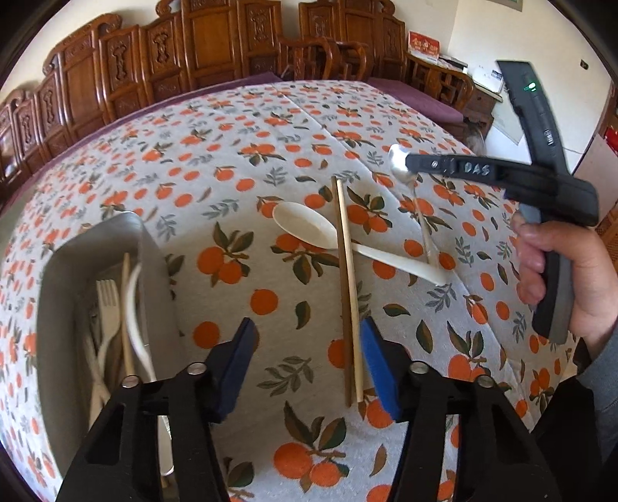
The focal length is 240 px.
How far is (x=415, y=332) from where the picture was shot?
0.164m

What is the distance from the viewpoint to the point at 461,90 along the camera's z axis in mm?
806

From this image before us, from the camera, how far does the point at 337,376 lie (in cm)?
14.5

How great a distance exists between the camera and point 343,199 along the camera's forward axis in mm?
227

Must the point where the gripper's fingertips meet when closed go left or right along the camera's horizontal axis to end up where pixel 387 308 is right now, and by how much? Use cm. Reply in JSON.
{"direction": "right", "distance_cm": 6.1}

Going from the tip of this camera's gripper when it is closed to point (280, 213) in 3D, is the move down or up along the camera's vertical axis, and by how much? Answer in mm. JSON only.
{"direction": "up", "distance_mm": 79}

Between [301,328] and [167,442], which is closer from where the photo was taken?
[167,442]

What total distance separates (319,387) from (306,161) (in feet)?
0.806

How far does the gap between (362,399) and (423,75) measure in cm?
160.3

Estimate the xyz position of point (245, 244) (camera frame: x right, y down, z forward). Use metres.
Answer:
(-0.054, -0.016, 0.199)

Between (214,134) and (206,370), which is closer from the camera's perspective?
(206,370)

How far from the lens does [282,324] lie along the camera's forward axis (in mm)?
164

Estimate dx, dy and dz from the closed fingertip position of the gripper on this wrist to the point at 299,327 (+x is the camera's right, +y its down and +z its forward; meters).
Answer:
(-0.006, 0.011, 0.033)

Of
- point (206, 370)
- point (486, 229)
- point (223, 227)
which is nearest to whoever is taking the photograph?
point (206, 370)

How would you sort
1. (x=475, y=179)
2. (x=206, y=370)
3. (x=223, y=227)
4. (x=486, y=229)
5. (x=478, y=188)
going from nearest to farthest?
(x=206, y=370) → (x=475, y=179) → (x=223, y=227) → (x=486, y=229) → (x=478, y=188)

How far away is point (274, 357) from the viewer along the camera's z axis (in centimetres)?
15.0

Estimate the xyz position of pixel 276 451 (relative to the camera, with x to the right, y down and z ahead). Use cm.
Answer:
(-2.0, 11.9, 11.4)

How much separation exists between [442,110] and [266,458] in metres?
1.248

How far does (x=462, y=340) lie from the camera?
16.1 cm

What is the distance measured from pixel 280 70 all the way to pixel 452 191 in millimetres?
1108

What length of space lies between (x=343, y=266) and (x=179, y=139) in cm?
33.5

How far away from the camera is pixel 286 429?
12.4cm

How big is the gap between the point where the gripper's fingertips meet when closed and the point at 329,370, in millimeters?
44

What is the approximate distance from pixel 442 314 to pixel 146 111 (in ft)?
4.000

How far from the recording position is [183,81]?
0.769 metres

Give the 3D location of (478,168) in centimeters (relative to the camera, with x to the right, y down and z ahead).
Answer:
(11.3, -6.3, 11.8)
